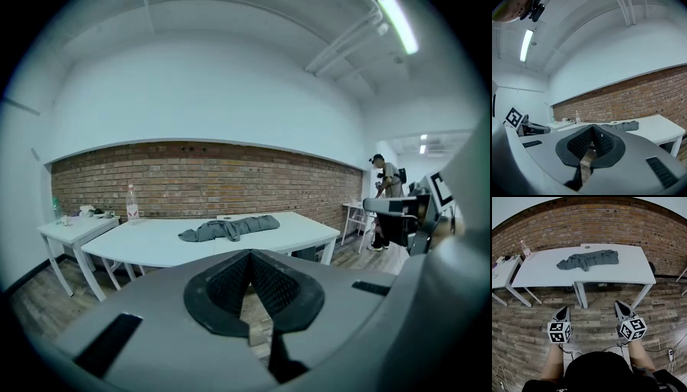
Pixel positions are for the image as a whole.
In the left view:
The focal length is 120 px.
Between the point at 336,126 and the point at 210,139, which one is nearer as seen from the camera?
the point at 210,139

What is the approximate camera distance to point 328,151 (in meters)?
1.269

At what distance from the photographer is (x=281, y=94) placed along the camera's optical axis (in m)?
0.999

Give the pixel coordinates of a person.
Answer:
(388, 184)

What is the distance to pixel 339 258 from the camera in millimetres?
1324

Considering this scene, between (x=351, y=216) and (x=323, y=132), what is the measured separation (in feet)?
5.501

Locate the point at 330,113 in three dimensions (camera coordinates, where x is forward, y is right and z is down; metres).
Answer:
(1.252, 1.217, -1.195)

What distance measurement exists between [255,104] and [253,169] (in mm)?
645

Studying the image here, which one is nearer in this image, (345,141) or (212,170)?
(212,170)

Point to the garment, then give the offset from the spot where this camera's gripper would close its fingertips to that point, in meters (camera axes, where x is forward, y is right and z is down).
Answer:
(230, 227), offset (0.503, -0.105, 0.130)

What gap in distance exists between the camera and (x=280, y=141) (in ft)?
3.451

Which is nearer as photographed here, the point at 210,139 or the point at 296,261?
the point at 296,261

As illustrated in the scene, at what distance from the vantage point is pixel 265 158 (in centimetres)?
116.9

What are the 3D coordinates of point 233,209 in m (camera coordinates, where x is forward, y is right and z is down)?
(1.119, -0.144, 0.147)

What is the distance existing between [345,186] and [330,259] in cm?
159.8

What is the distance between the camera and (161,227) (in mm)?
718

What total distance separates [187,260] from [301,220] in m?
0.884

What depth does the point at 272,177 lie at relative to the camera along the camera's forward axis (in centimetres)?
121.3

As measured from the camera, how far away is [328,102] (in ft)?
4.014
